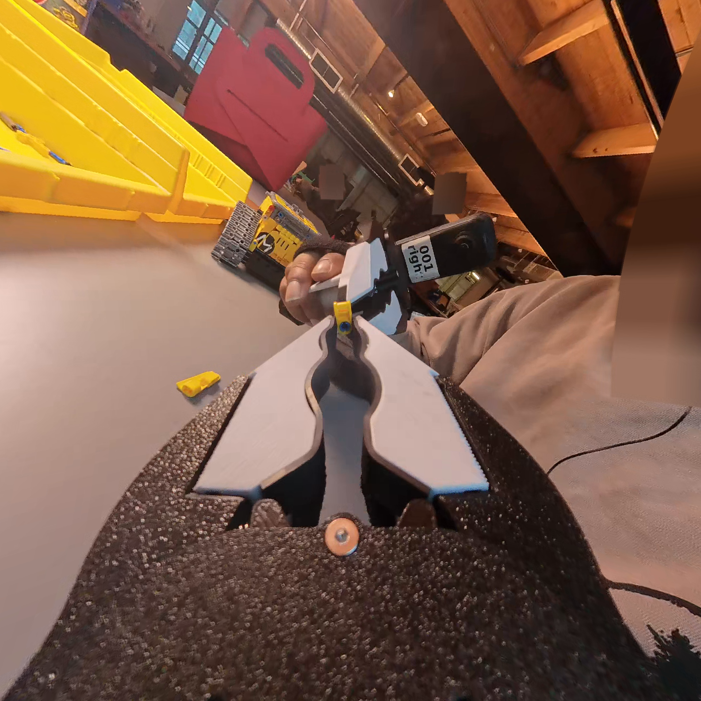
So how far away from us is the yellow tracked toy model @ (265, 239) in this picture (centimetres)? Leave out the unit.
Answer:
44.1
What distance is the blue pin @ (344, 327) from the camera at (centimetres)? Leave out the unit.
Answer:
14.5
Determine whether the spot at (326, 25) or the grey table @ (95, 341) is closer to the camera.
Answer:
grey table @ (95, 341)
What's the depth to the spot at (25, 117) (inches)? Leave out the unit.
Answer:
12.4
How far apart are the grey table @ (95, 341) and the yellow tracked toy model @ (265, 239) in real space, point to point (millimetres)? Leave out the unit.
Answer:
299
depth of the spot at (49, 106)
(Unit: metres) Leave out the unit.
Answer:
0.311
